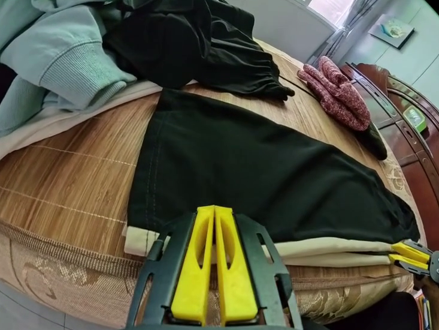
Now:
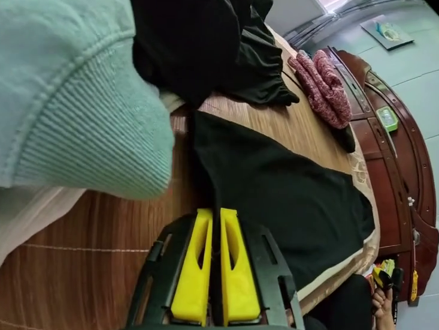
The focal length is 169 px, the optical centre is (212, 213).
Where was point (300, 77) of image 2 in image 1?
[310, 86]
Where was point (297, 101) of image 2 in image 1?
[291, 93]
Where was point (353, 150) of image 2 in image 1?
[385, 156]
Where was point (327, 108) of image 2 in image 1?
[341, 108]
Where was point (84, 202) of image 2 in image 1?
[74, 131]
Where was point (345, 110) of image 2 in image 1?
[359, 106]
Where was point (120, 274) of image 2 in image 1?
[73, 167]
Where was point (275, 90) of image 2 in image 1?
[263, 84]
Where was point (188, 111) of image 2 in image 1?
[165, 94]
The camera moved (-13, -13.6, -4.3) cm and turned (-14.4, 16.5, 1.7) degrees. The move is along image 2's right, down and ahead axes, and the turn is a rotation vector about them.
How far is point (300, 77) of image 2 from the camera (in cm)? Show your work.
Same point in image 1: (310, 86)
Lens distortion: too large to triangulate
Depth: about 58.8 cm
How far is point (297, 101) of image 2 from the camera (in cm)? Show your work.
Same point in image 1: (291, 93)
Lens distortion: too large to triangulate
Depth: about 39.0 cm
